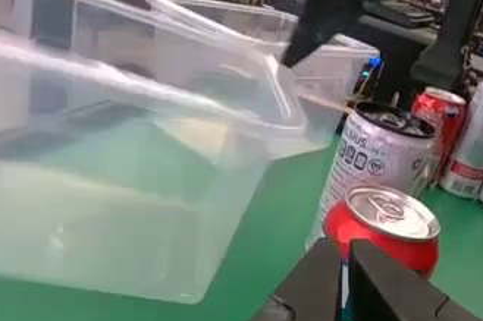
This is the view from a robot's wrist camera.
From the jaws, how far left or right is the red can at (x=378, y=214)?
Right 2.8 cm.
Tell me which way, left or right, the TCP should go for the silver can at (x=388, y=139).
Right.
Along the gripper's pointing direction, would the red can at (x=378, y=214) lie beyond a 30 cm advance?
No.
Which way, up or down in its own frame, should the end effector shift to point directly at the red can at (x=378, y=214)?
Down.
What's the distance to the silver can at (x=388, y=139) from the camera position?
27.5 cm.
